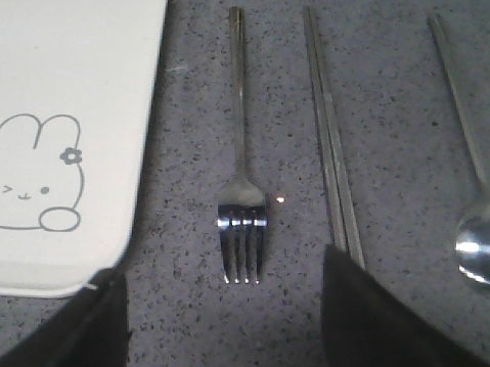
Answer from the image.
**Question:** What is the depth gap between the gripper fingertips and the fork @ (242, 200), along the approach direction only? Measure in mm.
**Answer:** 136 mm

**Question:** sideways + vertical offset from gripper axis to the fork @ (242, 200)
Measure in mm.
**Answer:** right: 9 mm; down: 38 mm

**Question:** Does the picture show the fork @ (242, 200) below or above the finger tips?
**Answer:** above

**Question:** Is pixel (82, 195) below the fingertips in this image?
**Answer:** no

